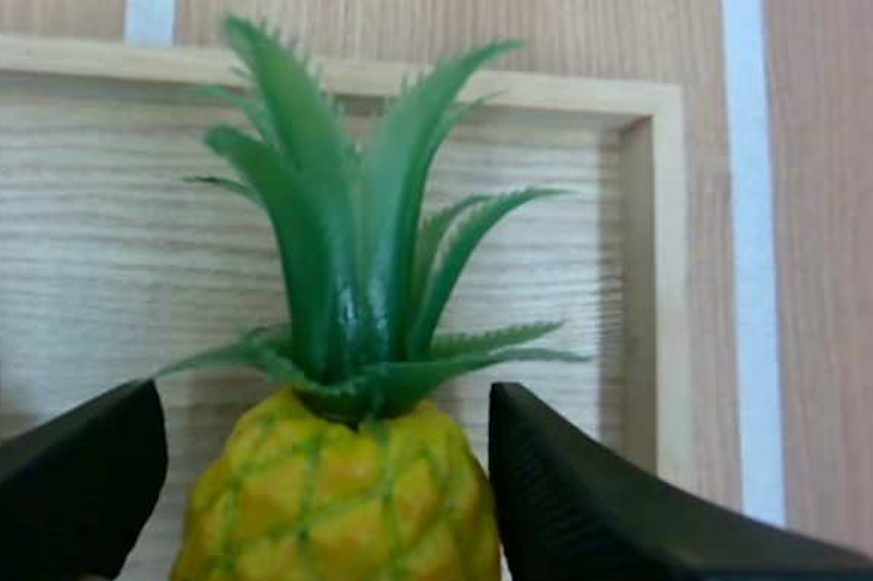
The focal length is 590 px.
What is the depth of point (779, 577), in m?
0.050
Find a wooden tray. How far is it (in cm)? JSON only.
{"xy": [67, 270], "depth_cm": 13.5}
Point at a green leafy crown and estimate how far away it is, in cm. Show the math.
Pixel: (369, 270)
Opposite edges: (366, 416), (395, 102)
Size in pixels = sqrt((395 - 366)**2 + (416 - 102)**2) = 315 px
Physical size ~ 5.0 cm
Distance from the camera = focal length * physical size / size in pixels = 590 * 5.0 / 315 = 9.4 cm
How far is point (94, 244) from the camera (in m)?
0.136
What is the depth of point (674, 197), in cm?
13.6
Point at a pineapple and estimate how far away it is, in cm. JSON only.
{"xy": [347, 490], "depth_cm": 8.6}
